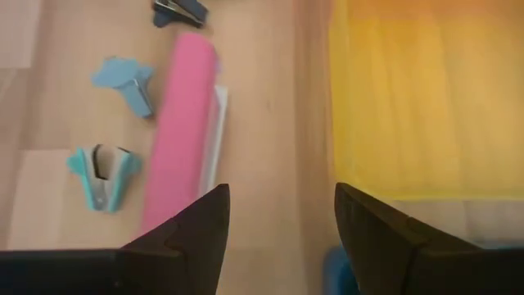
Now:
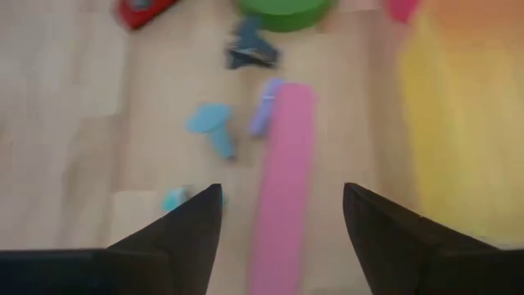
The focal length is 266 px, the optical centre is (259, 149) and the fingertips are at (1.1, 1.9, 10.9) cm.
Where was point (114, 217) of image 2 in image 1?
[23, 177]
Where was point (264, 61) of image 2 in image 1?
[192, 19]
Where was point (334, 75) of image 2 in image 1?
[262, 39]
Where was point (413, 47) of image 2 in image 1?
[343, 16]
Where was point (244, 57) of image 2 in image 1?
[169, 13]
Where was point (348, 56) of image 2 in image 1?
[278, 21]
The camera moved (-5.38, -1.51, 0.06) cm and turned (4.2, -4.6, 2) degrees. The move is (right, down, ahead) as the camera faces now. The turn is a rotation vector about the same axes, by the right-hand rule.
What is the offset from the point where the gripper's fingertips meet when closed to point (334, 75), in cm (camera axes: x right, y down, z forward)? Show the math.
Same point in image 1: (262, 39)
Lens distortion: small
Without the rotation = (262, 39) rotated by (-4.2, 4.6, -2) degrees = (280, 60)
Shift in x = 280 − 334 = -54 px
Pixels from centre = 280 − 259 = 21 px
Depth = (focal length × move right − pixels from centre × move ahead) ÷ shift = (266 × (-5.38) − 21 × 0.06) ÷ (-54) = (-1431.08 − 1.26) ÷ (-54) = -1432.34 ÷ (-54) = 26.5 cm
Right of the camera = (x − centre x) × depth ÷ focal length = (334 − 259) × 26.5 ÷ 266 = 7.5 cm
Down from the camera = (y − centre y) × depth ÷ focal length = (75 − 149) × 26.5 ÷ 266 = -7.4 cm
Offset = (right, down, depth) − fingertips = (7.5, -7.4, 26.5) − (1.1, 1.9, 10.9) = (6.4, -9.3, 15.6) cm
Between the fingers? no
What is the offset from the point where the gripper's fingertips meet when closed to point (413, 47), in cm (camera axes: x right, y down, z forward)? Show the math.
Same point in image 1: (343, 16)
Lens distortion: small
Without the rotation = (343, 16) rotated by (-4.2, 4.6, -2) degrees = (359, 33)
Shift in x = 359 − 413 = -54 px
Pixels from centre = 359 − 259 = 100 px
Depth = (focal length × move right − pixels from centre × move ahead) ÷ shift = (266 × (-5.38) − 100 × 0.06) ÷ (-54) = (-1431.08 − 6) ÷ (-54) = -1437.08 ÷ (-54) = 26.6 cm
Right of the camera ≈ 15.5 cm
Down from the camera ≈ -10.4 cm
Offset = (right, down, depth) − fingertips = (15.5, -10.4, 26.6) − (1.1, 1.9, 10.9) = (14.4, -12.3, 15.7) cm
Between the fingers? no
